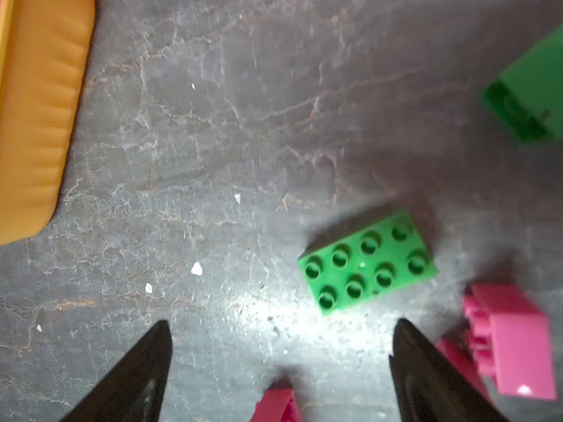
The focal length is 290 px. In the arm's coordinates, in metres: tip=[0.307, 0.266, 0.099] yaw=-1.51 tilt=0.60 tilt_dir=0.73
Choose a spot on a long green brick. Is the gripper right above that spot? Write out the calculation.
Long green brick: at (367, 263)
Where the gripper would land: (323, 272)
Gap right in the image ≈ 0.022 m
Gap up in the image ≈ 0.007 m
Image right, in the arm's axes = (cos(yaw), sin(yaw)) = (cos(-1.51), sin(-1.51)) = (0.061, -0.998)
Image up, in the arm's axes = (-sin(yaw), cos(yaw)) = (0.998, 0.061)
Move = gap right × image right + gap up × image up = 0.022 × (0.061, -0.998) + 0.007 × (0.998, 0.061) = (0.008, -0.022) m
Target = tip + move = (0.307, 0.266) + (0.008, -0.022) = (0.315, 0.244) m
Distance to move = √(0.008² + (-0.022)²) = 0.023 m
Lined up (within 0.02 m)? 0.023 ≥ 0.02, so no
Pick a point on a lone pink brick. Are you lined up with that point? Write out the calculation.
Lone pink brick: at (274, 412)
Where the gripper would land: (323, 272)
Gap right in the image ≈ -0.029 m
Gap up in the image ≈ -0.080 m
Image right, in the arm's axes = (cos(yaw), sin(yaw)) = (cos(-1.51), sin(-1.51)) = (0.061, -0.998)
Image up, in the arm's axes = (-sin(yaw), cos(yaw)) = (0.998, 0.061)
Move = gap right × image right + gap up × image up = -0.029 × (0.061, -0.998) + (-0.080) × (0.998, 0.061) = (-0.082, 0.024) m
Target = tip + move = (0.307, 0.266) + (-0.082, 0.024) = (0.225, 0.290) m
Distance to move = √((-0.082)² + 0.024²) = 0.085 m
Lined up (within 0.02 m)? 0.085 ≥ 0.02, so no
